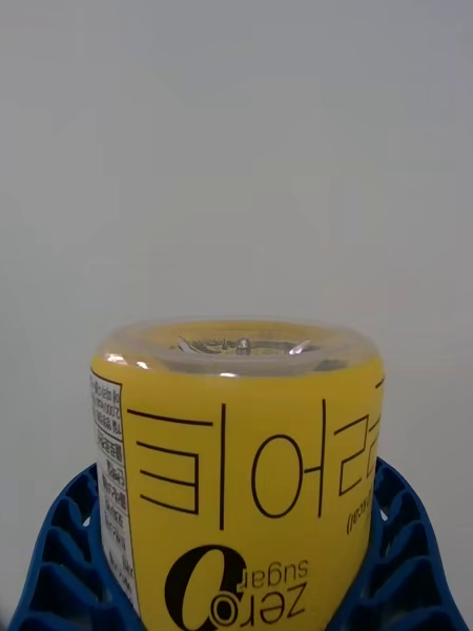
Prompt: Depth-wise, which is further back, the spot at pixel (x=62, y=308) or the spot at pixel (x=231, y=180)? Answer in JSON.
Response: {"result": "spot at pixel (x=62, y=308)"}

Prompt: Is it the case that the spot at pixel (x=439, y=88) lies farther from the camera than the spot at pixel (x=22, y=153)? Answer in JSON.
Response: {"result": false}

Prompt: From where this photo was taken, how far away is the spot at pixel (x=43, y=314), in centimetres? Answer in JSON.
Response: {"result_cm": 38.8}

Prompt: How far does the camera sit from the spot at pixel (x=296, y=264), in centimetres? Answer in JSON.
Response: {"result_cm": 32.7}

